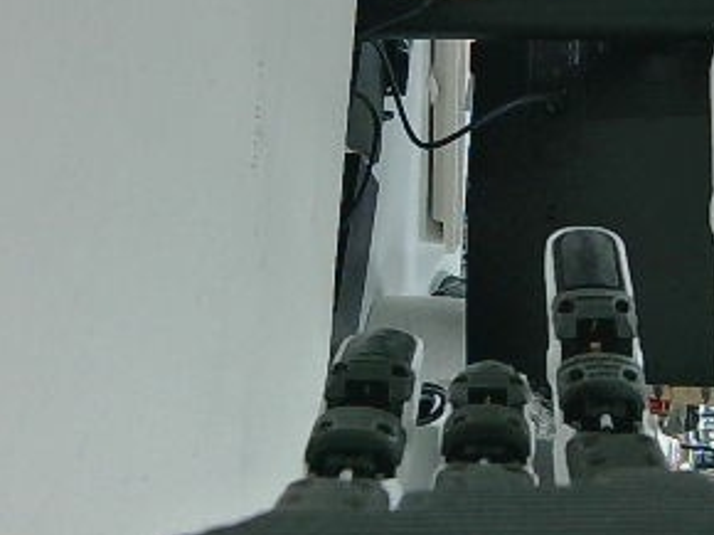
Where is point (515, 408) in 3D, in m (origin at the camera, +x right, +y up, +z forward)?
(0.034, -0.030, 0.244)

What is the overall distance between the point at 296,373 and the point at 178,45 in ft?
0.712

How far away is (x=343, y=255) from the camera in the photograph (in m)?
0.889

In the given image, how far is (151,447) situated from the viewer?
0.494 meters

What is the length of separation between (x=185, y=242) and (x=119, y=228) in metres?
0.056

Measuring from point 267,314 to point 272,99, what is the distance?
110 mm

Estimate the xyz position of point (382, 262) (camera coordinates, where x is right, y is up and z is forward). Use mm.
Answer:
(24, 5, 1031)

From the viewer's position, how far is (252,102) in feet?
1.877

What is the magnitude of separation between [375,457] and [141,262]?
0.280 meters

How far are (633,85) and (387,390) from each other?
663 millimetres

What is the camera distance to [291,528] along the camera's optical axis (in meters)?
0.098

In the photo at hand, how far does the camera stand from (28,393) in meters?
0.409

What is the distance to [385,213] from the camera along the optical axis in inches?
40.25

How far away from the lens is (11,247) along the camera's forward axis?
39.5 cm

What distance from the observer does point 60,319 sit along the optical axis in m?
0.425

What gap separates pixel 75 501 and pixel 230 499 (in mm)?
139

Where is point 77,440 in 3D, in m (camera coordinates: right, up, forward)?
(-0.101, -0.063, 0.440)

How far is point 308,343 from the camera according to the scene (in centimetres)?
66.1
